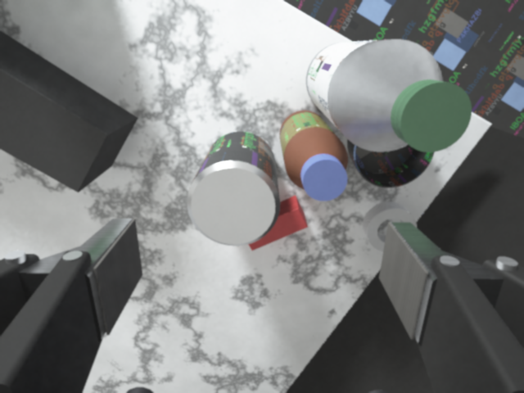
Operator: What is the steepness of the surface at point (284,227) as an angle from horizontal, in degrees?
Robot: 0
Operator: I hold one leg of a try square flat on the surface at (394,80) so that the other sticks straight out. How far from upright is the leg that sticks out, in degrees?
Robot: 65
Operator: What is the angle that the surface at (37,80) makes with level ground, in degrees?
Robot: 90
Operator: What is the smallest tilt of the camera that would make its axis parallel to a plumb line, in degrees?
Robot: 23
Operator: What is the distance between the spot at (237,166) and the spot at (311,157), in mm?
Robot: 56
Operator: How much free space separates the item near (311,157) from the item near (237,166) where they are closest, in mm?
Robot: 11
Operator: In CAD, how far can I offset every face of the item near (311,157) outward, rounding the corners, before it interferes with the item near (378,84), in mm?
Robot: 6
